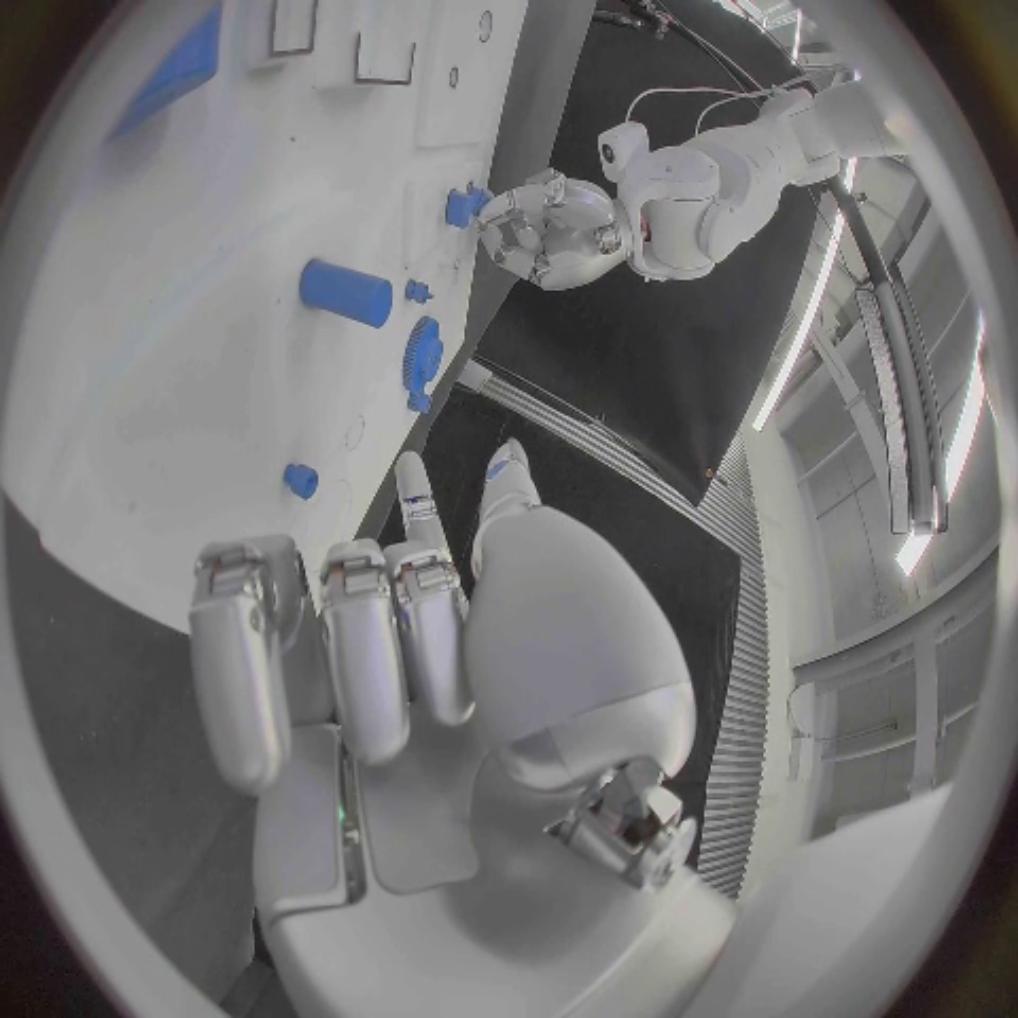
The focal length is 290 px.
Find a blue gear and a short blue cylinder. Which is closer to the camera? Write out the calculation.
Blue gear: at (423, 359), depth ~ 24.5 cm
Short blue cylinder: at (365, 297), depth ~ 8.9 cm
Comparison: 8.9 < 24.5
Closer: short blue cylinder
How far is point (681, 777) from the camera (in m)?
0.709
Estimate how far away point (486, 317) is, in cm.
50.4
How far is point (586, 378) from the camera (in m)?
1.045
